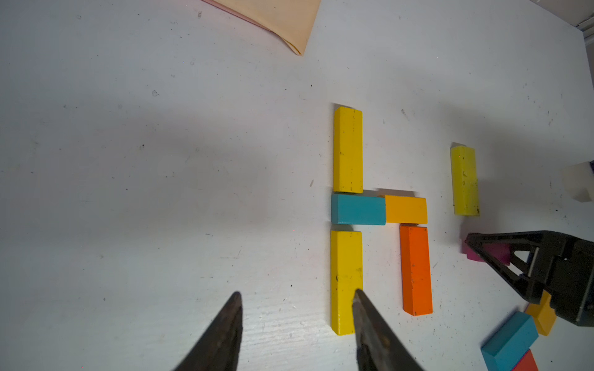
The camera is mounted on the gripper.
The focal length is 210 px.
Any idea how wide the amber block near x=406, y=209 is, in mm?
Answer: My estimate is 29 mm.
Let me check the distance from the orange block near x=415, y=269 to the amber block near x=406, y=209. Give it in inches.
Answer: About 2.5 in apart.
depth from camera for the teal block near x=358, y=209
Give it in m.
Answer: The teal block near x=358, y=209 sits about 0.221 m away.
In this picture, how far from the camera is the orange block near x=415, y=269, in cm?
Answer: Estimated at 23.5 cm.
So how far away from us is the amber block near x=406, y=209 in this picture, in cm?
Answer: Looks like 24.2 cm.
